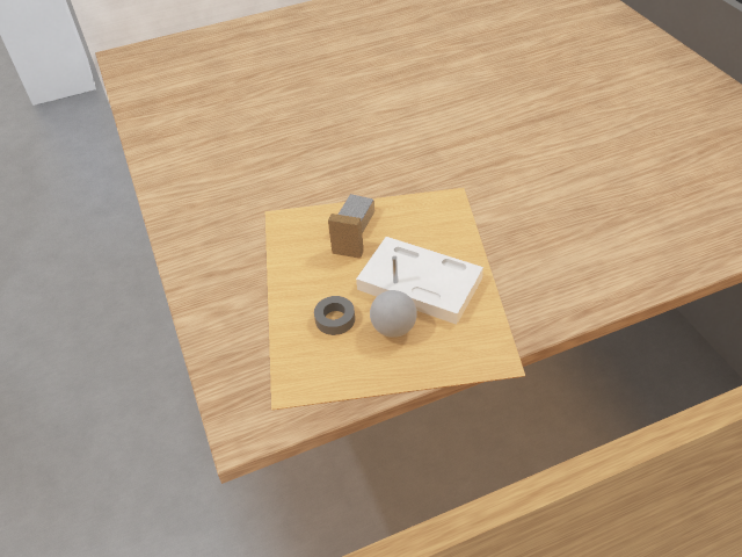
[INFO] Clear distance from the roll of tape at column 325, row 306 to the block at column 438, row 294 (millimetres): 36
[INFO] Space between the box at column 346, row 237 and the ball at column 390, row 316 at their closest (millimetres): 119
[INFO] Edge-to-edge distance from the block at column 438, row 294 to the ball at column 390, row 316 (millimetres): 12
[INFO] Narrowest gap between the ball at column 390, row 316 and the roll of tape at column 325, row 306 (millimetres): 28
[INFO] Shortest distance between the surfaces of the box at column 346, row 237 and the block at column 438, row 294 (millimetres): 26
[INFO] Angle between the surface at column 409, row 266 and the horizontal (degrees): 0
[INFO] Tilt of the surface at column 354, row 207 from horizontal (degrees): 0
